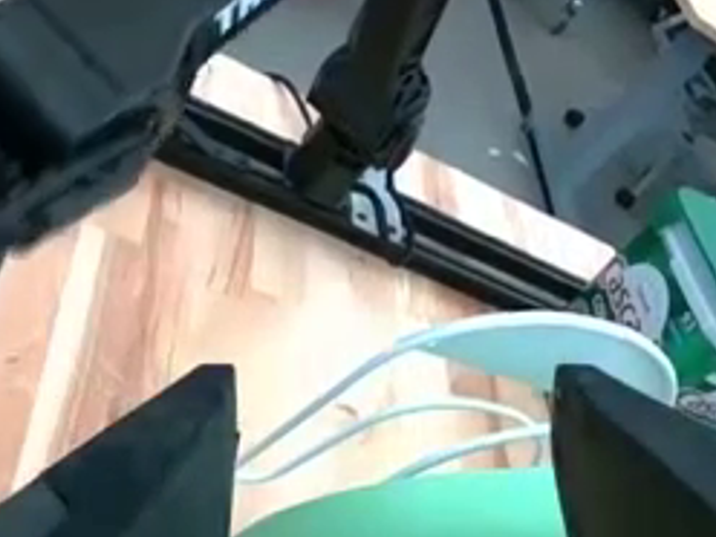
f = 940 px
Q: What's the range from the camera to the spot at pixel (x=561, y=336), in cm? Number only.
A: 44.4
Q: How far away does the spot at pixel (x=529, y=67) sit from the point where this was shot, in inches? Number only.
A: 135.0
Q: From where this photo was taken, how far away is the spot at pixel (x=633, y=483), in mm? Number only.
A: 84
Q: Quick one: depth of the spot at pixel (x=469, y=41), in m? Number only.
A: 3.364
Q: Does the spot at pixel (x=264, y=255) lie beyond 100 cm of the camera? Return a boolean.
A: false
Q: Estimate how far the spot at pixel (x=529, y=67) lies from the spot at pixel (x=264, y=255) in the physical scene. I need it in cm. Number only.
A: 289.1
